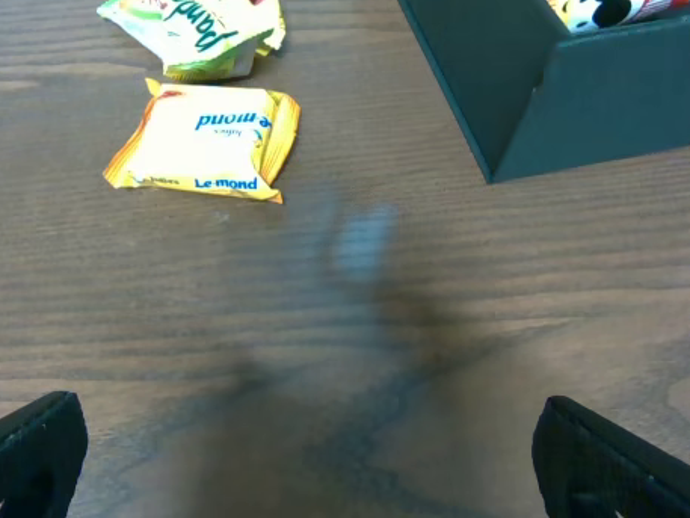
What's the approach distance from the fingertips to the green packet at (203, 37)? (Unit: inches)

Roughly 7.3 in.

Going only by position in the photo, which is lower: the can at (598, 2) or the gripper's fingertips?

The gripper's fingertips.

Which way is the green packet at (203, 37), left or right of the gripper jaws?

Left.

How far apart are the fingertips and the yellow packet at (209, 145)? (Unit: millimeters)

Roughly 150 mm.

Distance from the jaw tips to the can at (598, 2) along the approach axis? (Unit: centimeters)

Roughly 17.7 cm.

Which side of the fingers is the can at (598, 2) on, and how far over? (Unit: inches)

5.3 in to the right.

